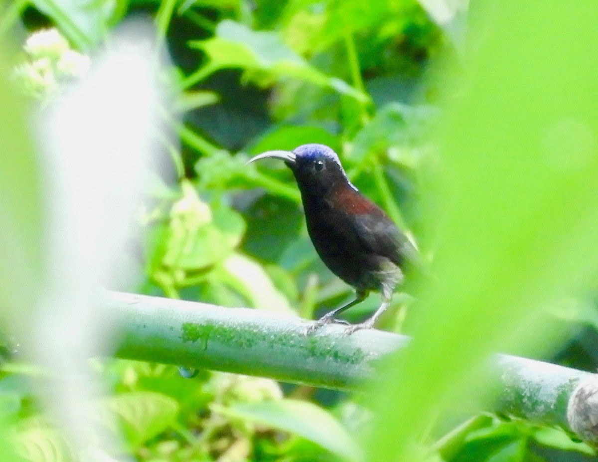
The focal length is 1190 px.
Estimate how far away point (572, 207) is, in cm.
14.4
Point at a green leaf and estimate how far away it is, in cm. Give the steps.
Pixel: (260, 57)
Endpoints: (192, 41), (367, 97)
Span in the image = sqrt((367 - 192)**2 + (97 - 41)**2) = 184 px
Real span ~ 7.0 cm
Depth = focal length * real span / span in the image = 1190 * 7.0 / 184 = 45.3 cm
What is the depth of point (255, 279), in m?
0.447
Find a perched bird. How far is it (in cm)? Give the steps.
Pixel: (346, 229)
Endpoints: (299, 146), (387, 306)
Span in the image = sqrt((387 - 299)**2 + (306 - 146)**2) = 183 px
Real span ~ 6.6 cm
Depth = focal length * real span / span in the image = 1190 * 6.6 / 183 = 42.9 cm
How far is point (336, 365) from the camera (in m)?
0.237
